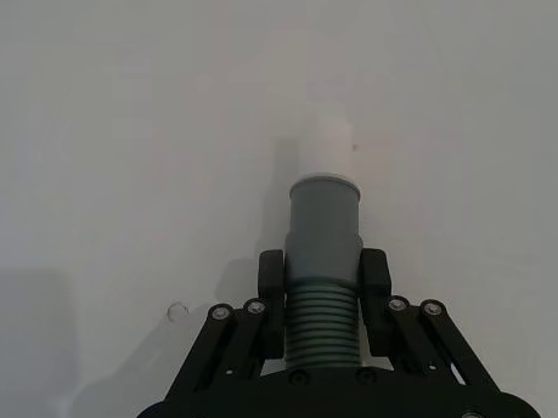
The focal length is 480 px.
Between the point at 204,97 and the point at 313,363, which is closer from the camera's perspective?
the point at 313,363

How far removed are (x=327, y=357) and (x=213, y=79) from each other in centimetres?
14.4

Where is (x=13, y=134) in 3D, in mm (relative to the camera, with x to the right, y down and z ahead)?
(-122, -35, 227)

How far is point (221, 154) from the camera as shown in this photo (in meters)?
0.213

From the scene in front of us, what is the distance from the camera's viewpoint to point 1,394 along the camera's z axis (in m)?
0.179

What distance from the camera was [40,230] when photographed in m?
0.205

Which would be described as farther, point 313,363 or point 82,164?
point 82,164

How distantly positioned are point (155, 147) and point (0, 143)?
73 mm

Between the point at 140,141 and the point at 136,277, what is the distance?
0.208 ft

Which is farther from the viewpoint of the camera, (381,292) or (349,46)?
(349,46)

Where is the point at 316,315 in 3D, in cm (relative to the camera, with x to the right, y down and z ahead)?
(1.2, 3.4, 15.3)

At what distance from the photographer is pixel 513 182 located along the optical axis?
0.634 feet

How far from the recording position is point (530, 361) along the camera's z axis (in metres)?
0.164

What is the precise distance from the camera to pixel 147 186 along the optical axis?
210 mm

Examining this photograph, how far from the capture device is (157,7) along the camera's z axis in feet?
0.832

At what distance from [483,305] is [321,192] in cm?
7.4

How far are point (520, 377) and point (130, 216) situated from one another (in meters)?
0.163

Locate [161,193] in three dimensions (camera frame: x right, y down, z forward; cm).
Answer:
(-5.0, -0.6, 20.8)

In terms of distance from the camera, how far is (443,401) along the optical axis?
109mm

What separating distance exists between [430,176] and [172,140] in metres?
0.115

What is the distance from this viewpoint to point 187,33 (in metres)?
0.245
